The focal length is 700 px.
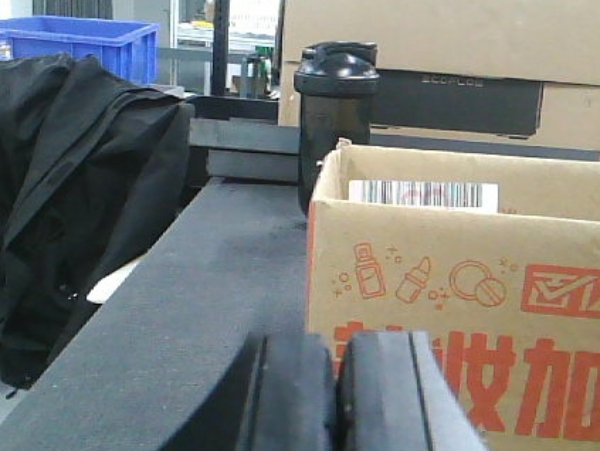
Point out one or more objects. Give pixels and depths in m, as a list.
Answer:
- printed carton [524, 396]: 0.321 m

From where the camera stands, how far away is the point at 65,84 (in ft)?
3.577

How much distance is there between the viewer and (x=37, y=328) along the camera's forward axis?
112.4cm

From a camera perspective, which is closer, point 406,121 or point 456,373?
point 456,373

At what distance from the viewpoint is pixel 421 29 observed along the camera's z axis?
85.1cm

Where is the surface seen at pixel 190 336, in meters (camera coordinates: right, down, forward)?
(-0.079, 0.081, 0.521)

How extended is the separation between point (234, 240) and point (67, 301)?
0.492 meters

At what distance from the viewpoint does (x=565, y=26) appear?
0.851 metres

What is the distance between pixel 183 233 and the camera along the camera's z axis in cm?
75.5

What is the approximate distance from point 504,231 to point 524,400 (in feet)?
0.266

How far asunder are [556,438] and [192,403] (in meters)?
0.213

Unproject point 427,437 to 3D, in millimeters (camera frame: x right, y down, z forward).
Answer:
(14, 23, 79)

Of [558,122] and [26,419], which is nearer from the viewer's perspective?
[26,419]

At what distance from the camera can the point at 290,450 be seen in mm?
77

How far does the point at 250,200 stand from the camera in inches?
34.81

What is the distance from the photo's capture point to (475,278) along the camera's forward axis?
307mm

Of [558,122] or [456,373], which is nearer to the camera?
[456,373]

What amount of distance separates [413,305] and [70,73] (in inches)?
36.60
